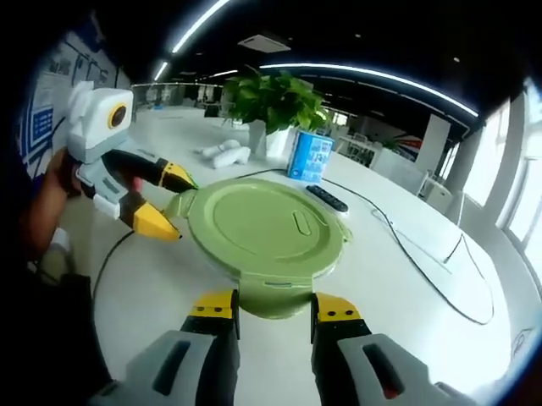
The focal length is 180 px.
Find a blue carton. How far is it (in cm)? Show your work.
Pixel: (310, 156)
Edge pixels: (292, 153), (327, 163)
Span in the image = sqrt((327 - 292)^2 + (163 - 153)^2) = 36 px
Real span ≈ 10.1 cm
Depth = focal length * real span / span in the image = 180 * 10.1 / 36 = 50.5 cm
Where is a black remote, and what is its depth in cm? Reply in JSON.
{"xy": [326, 196], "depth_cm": 40.9}
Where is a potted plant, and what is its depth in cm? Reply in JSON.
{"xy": [275, 101], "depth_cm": 47.4}
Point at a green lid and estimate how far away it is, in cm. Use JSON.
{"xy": [267, 224], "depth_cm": 17.7}
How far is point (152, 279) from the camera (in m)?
0.16
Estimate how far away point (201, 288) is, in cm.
17.0
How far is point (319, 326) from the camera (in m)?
0.07
